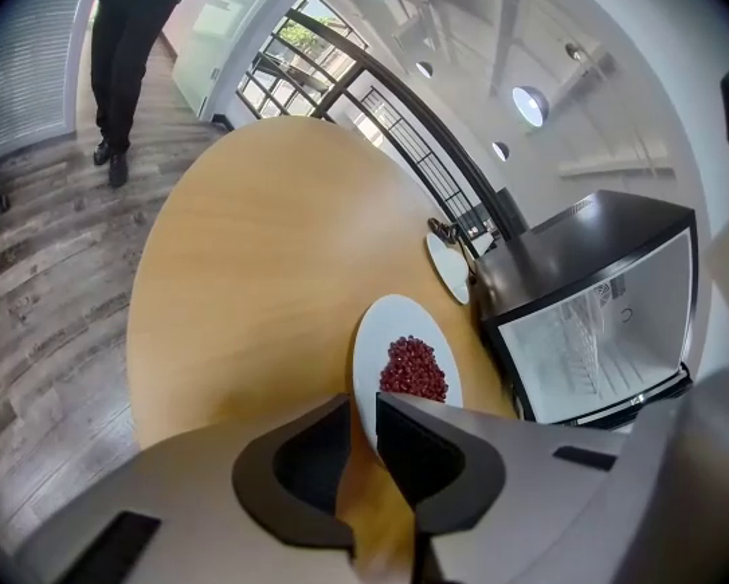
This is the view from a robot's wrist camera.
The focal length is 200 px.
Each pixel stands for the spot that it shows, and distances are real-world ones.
line length pixel x=545, y=246 to pixel x=285, y=173 - 522 millimetres
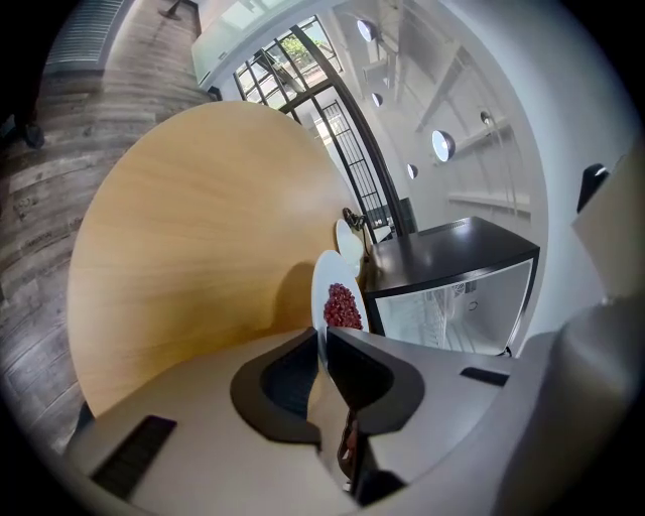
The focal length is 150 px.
line length pixel x=279, y=140 to pixel x=211, y=225 - 210 millimetres
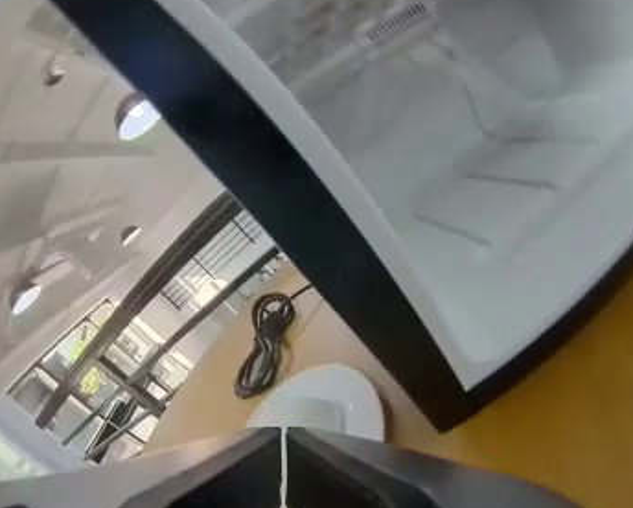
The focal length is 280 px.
line length pixel x=295, y=122 to pixel x=484, y=481 - 106 millimetres
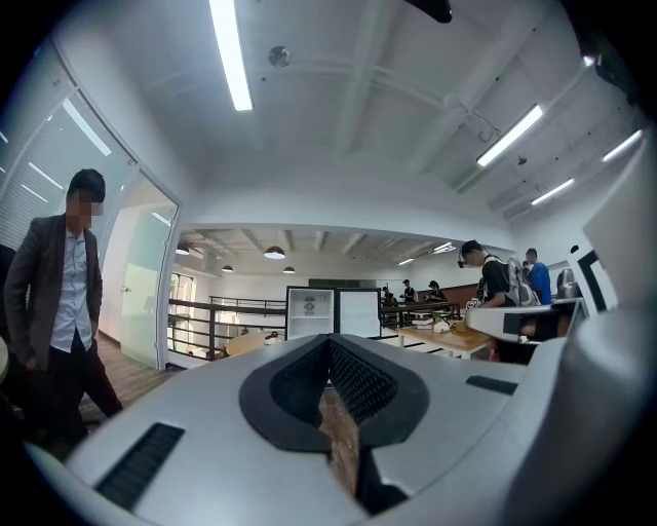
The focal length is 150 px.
line length pixel x=346, y=199 to pixel x=431, y=336 - 2054 millimetres
